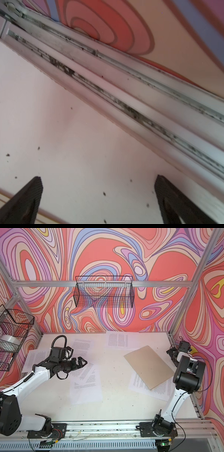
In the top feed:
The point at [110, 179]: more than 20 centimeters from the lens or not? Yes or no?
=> No
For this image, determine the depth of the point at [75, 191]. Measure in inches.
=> I'd estimate 4.9 inches.
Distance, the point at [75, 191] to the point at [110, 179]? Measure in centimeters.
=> 4.0 centimeters
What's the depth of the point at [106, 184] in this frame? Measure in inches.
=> Its depth is about 4.6 inches.
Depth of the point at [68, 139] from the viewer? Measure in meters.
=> It's 0.131 meters away.
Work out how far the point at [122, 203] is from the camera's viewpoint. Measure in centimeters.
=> About 11.1 centimeters from the camera.
